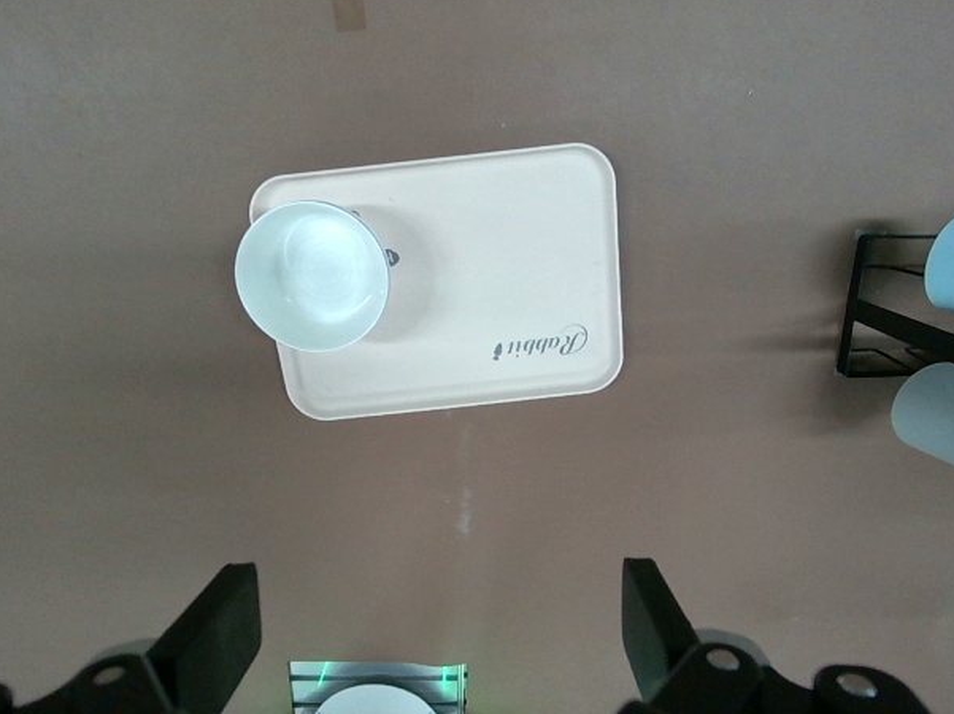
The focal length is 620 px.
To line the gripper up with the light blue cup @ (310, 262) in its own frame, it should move 13.6 cm to the left and 9.6 cm up.
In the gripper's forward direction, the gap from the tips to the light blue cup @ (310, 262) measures 36.4 cm.
